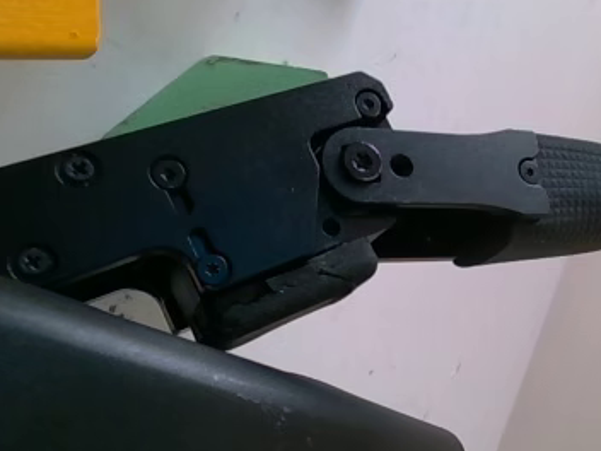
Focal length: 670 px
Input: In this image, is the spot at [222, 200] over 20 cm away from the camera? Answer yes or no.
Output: No.
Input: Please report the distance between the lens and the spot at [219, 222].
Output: 8.5 cm.
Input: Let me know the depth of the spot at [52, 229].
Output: 7.9 cm.
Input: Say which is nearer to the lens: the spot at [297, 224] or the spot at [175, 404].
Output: The spot at [175, 404].
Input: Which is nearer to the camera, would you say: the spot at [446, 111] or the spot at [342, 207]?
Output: The spot at [342, 207].
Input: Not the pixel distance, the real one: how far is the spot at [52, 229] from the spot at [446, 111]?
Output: 31.5 cm.
